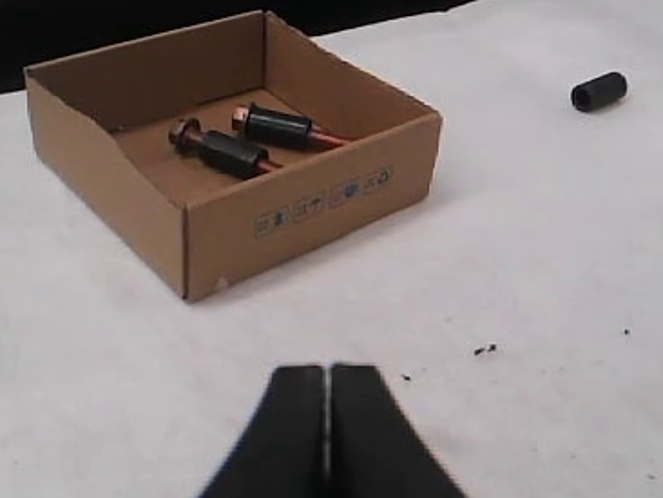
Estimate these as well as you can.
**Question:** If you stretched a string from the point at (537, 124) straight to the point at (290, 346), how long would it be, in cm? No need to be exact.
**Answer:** about 25cm

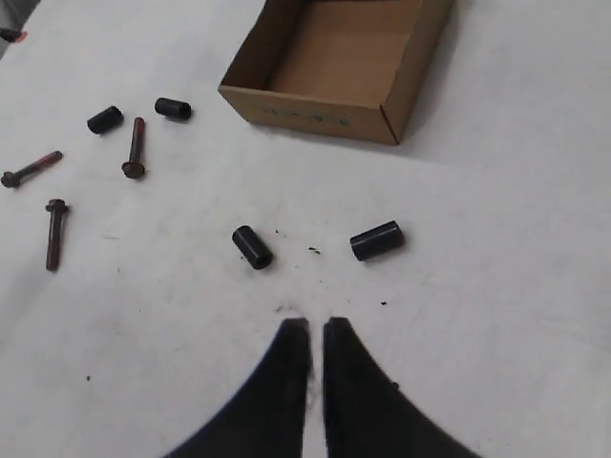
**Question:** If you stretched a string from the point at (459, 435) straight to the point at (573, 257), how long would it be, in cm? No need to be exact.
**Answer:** about 12cm

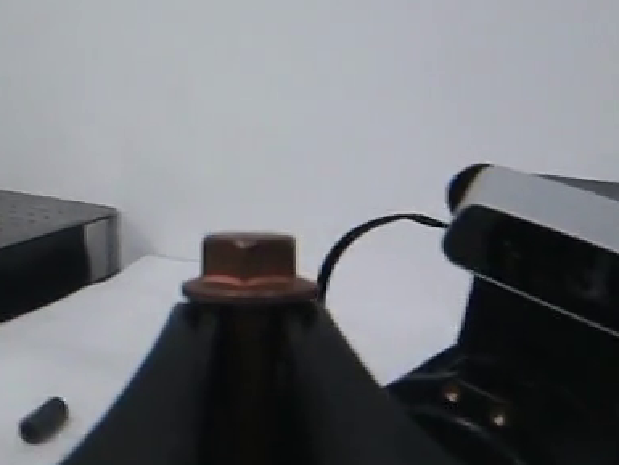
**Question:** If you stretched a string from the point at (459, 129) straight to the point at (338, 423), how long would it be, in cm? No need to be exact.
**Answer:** about 71cm

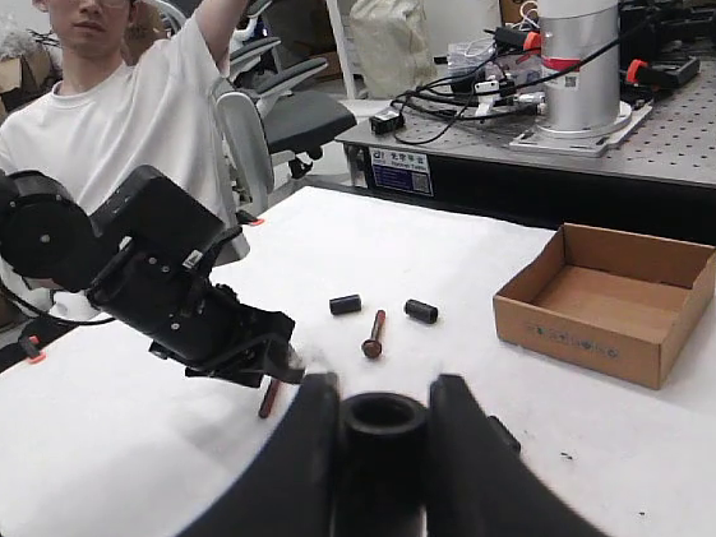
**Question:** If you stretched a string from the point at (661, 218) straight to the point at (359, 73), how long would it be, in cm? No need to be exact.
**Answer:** about 299cm

